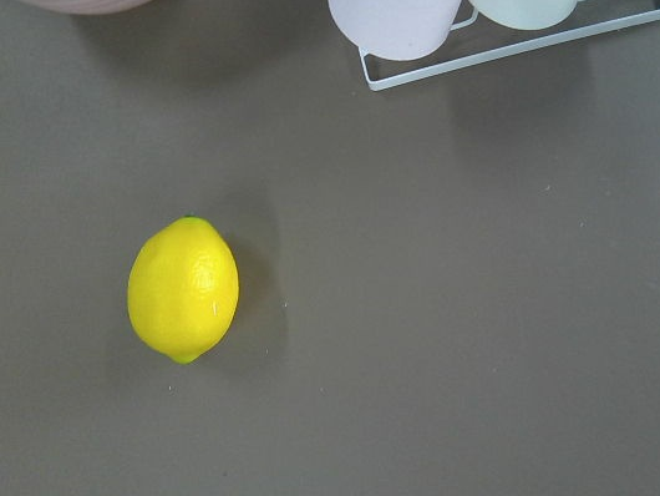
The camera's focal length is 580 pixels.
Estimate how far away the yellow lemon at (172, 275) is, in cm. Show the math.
Real span ~ 7.7 cm
Edge pixels: (148, 240), (217, 341)
Span in pixels = sqrt((217 - 148)**2 + (341 - 240)**2) = 122 px
Distance from the camera = focal length * real span / span in pixels = 580 * 7.7 / 122 = 36.6 cm
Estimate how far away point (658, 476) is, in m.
0.367
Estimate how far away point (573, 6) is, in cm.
33.9
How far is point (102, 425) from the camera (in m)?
0.398
